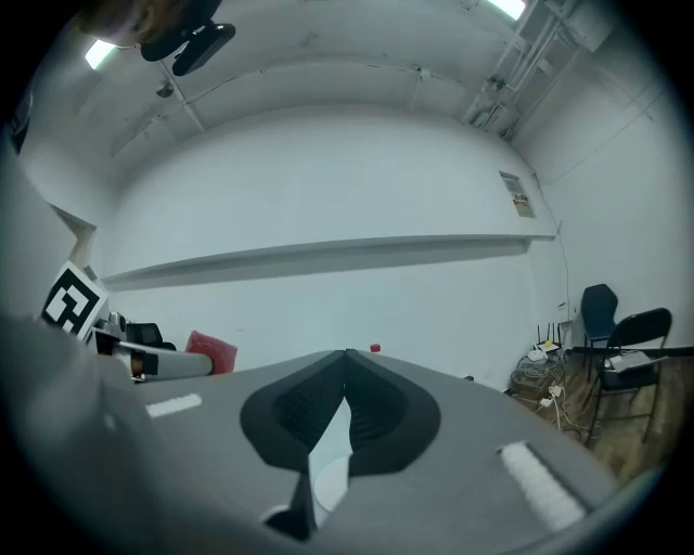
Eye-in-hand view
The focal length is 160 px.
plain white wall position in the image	column 325, row 184
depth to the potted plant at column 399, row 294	not visible
